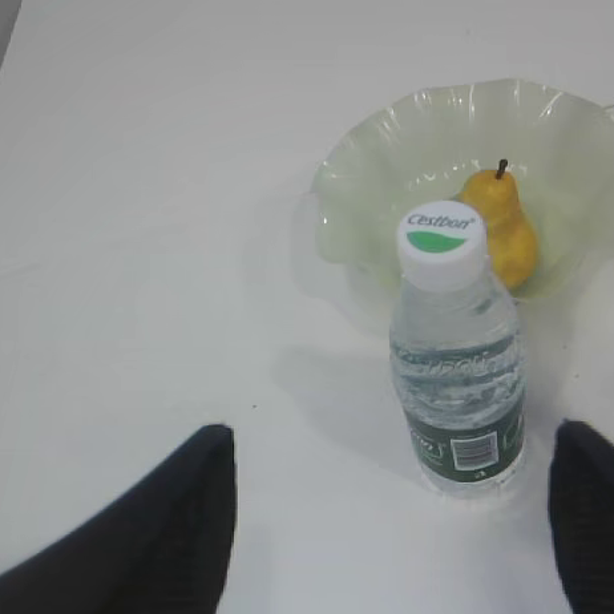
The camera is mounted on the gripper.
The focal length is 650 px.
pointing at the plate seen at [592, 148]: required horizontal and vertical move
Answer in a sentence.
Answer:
For the TCP to aim directly at the plate seen at [592, 148], the required in-plane correction is 14.1 cm right and 0.6 cm up.
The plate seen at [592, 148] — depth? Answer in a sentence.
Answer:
Judging by eye, the plate seen at [592, 148] is 45.2 cm from the camera.
